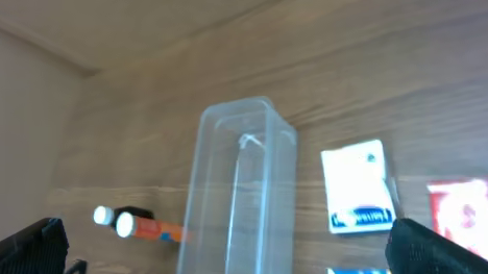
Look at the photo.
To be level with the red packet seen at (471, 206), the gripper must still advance 212 mm.
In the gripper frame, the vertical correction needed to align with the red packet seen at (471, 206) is 166 mm down.
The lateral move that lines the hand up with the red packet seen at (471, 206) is 263 mm right.
